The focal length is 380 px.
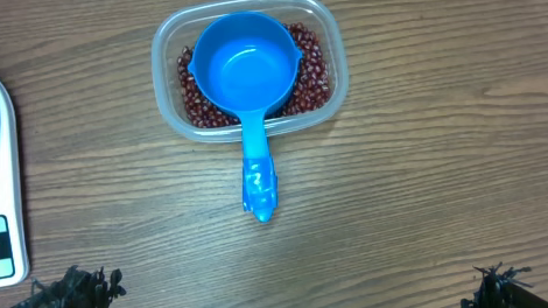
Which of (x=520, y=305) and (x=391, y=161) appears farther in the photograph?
(x=391, y=161)

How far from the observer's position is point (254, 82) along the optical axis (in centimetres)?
35.5

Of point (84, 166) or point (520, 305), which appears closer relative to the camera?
point (520, 305)

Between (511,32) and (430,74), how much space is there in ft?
0.361

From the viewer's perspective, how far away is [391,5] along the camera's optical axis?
0.408 meters

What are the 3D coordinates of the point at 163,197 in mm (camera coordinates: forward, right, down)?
(372, -106, 42)

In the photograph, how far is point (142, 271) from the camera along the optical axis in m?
0.363

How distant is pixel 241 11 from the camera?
1.079 feet

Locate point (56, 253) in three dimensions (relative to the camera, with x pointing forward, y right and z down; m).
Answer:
(0.363, -0.203, 0.093)

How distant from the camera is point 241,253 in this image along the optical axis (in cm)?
36.7

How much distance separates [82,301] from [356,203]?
12.48 inches

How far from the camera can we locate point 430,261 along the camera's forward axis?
37.1cm

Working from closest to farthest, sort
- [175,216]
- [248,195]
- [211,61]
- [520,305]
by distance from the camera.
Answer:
[520,305] < [248,195] < [211,61] < [175,216]

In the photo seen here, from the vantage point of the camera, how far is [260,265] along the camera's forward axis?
367mm

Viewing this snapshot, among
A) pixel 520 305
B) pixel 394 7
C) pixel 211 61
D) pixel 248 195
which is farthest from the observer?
pixel 394 7

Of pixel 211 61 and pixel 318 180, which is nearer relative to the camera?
pixel 211 61

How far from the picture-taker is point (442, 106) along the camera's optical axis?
393mm

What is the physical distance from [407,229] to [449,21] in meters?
0.233

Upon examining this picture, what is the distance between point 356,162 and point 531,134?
0.645 feet

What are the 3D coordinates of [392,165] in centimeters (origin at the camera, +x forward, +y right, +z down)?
(38.3, 12.2, 1.1)

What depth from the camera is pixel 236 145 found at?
1.252ft

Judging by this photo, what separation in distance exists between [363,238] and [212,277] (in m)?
0.151

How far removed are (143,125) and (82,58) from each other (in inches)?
3.67
